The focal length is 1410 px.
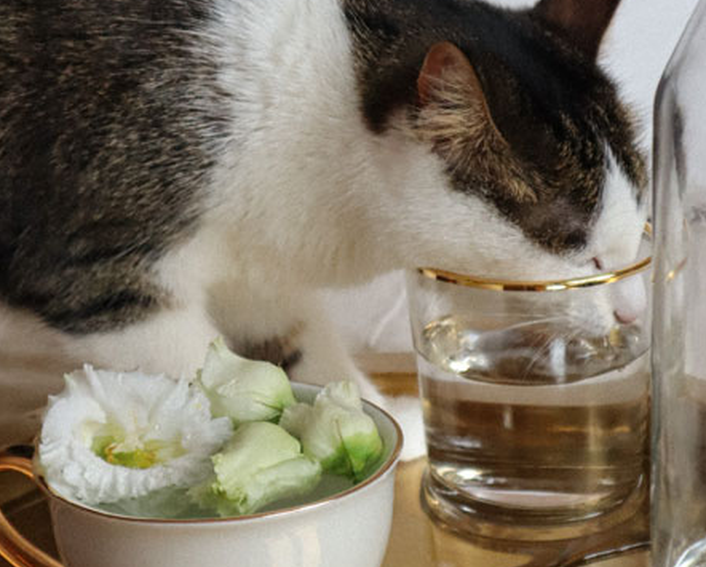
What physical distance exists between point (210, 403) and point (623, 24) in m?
0.73

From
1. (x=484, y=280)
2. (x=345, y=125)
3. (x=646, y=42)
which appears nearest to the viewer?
(x=484, y=280)

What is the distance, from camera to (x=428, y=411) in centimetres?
70

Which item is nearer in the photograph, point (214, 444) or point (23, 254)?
point (214, 444)

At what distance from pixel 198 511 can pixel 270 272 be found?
1.15ft

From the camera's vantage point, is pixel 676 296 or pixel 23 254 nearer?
pixel 676 296

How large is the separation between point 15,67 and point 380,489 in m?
0.38

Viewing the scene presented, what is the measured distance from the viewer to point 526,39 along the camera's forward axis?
763mm

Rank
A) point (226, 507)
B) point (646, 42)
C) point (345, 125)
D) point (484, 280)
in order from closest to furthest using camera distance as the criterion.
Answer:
1. point (226, 507)
2. point (484, 280)
3. point (345, 125)
4. point (646, 42)

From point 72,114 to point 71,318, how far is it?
0.38 ft

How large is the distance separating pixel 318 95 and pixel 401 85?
0.05m

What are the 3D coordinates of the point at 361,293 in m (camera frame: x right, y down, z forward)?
(0.01, 0.01, 1.08)

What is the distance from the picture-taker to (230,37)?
779 mm

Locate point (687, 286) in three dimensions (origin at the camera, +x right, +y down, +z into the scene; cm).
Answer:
(12, 0, 52)

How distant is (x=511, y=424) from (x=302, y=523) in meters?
0.21

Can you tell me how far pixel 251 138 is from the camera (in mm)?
780

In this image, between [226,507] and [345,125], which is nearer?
[226,507]

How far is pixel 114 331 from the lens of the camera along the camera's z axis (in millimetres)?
789

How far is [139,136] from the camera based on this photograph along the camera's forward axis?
76 centimetres

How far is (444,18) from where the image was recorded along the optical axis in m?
0.79

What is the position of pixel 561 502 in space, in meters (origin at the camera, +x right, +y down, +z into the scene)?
(0.10, 0.10, 0.68)

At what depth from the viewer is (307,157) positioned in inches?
30.9

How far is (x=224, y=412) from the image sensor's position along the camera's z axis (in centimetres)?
53
